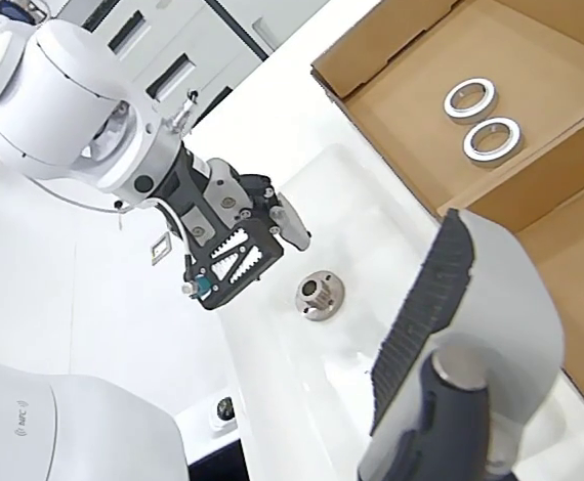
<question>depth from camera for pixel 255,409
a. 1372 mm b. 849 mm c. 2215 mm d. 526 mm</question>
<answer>d</answer>
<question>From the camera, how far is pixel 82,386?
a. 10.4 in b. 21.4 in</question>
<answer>b</answer>
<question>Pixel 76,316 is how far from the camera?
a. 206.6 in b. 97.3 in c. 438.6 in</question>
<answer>b</answer>
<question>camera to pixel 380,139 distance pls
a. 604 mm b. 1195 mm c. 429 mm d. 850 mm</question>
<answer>a</answer>
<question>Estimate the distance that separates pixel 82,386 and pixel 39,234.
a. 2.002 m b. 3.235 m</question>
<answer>b</answer>
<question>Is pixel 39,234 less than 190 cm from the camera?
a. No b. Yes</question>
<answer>a</answer>
